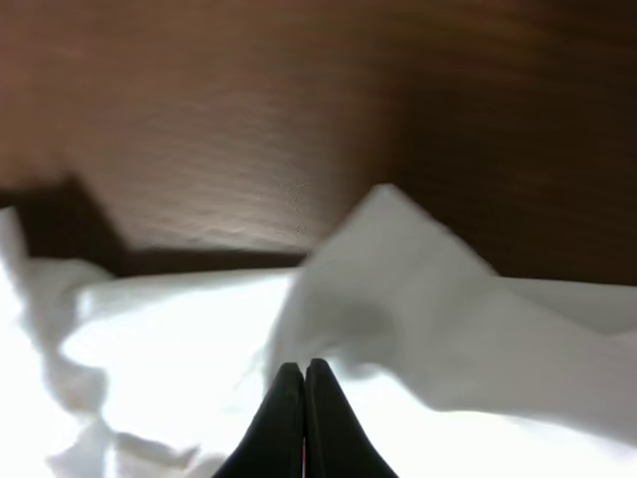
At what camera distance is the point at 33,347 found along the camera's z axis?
107mm

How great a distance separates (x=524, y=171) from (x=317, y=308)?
6.8 centimetres

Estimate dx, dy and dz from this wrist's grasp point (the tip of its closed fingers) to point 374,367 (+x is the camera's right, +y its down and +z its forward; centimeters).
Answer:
(2.0, 0.3, 3.3)

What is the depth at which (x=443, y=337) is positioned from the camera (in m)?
0.124

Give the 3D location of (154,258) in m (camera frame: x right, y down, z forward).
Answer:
(-0.052, 0.006, 0.135)

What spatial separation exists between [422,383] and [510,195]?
0.059m

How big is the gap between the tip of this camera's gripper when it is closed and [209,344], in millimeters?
39

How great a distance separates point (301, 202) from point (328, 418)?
2.72 inches

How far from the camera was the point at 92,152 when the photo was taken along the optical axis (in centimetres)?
13.0

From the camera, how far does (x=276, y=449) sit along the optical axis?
61 millimetres

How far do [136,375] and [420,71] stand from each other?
0.374 ft

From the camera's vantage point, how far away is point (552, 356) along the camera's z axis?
4.83 inches

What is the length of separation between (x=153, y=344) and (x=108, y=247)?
0.127 feet

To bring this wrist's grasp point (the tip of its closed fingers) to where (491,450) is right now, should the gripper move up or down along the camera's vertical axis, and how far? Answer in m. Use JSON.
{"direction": "down", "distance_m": 0.028}

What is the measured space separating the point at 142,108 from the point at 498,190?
0.343 ft

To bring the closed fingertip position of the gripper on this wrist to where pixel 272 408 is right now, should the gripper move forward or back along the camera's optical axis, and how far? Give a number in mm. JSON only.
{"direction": "back", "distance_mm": 22}

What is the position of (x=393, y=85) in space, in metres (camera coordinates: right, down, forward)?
(0.020, -0.041, 0.116)

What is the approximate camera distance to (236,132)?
0.405 ft

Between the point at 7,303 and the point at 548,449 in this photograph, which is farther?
the point at 548,449

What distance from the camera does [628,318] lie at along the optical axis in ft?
0.390

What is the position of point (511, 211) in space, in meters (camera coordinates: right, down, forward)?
(0.053, -0.007, 0.120)

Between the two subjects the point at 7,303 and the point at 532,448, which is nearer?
the point at 7,303

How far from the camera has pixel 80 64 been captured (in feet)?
0.408

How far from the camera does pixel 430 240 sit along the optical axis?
0.122 m
